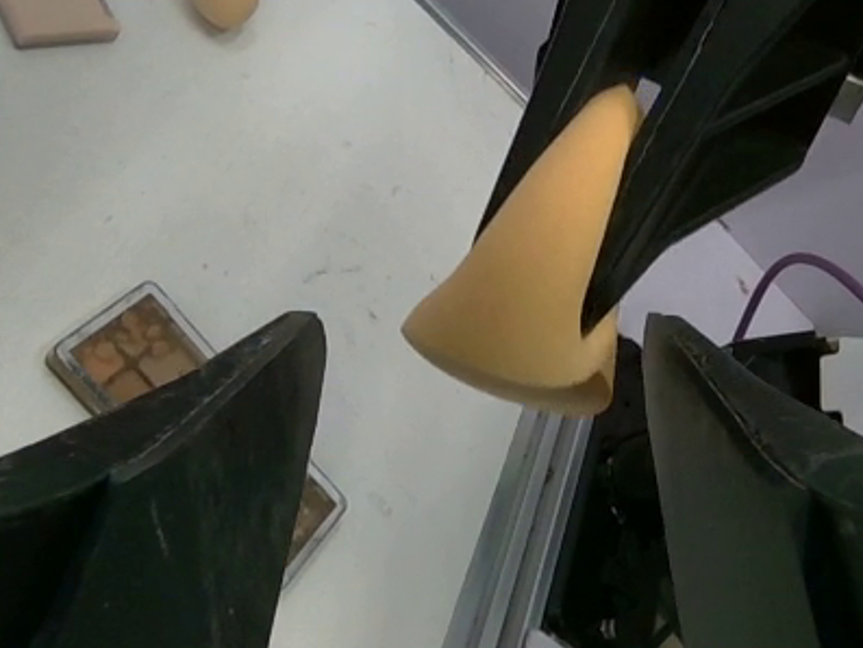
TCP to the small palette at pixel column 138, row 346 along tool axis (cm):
10.0
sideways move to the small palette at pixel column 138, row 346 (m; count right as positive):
-0.145
